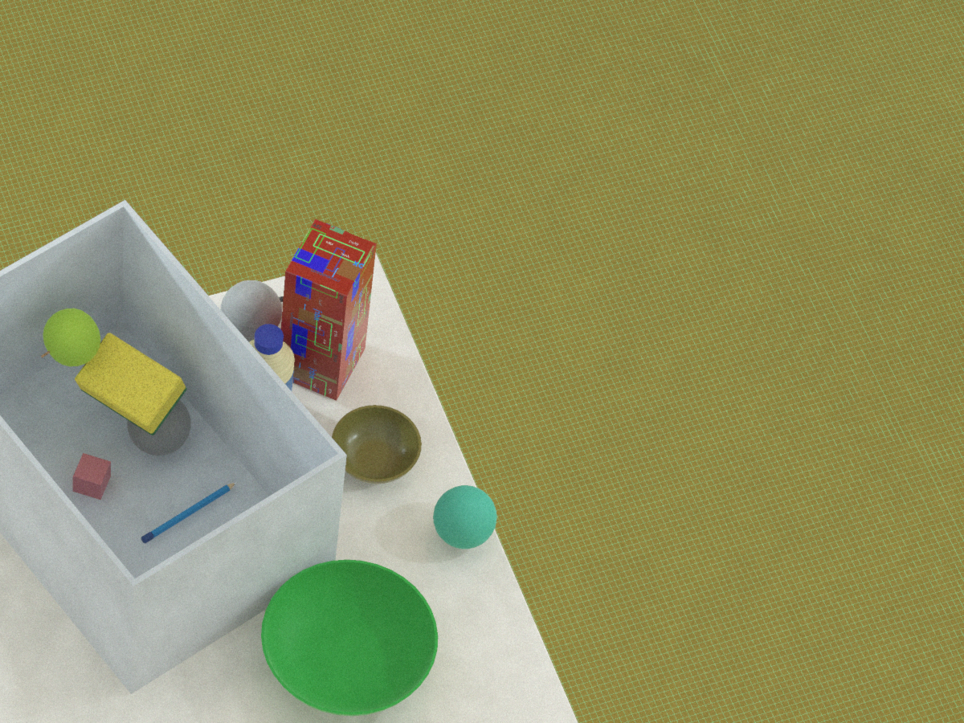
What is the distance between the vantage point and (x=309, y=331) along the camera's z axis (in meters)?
4.115

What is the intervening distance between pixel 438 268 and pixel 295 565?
143.8 cm

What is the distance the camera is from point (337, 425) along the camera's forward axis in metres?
4.148

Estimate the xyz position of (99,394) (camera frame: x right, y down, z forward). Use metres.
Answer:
(-0.398, 0.034, 4.068)

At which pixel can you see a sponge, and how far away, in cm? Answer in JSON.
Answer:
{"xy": [131, 384], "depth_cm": 406.7}

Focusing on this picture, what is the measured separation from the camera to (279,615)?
4021 millimetres

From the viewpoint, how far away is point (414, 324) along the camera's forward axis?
5358mm

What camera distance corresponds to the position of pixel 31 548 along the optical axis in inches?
157.99

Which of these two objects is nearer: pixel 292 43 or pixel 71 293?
pixel 71 293

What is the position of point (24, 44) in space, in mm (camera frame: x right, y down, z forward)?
(-650, -450, 5563)

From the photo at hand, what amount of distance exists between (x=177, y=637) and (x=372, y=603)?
0.217 meters

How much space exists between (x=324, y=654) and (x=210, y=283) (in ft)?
4.649

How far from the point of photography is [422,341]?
534.3cm

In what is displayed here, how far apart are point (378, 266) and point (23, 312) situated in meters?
0.433

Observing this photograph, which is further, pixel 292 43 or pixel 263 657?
pixel 292 43

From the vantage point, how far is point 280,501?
3883 mm

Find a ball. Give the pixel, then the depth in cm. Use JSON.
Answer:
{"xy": [464, 516], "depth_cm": 406.2}

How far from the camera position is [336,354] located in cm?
412.9
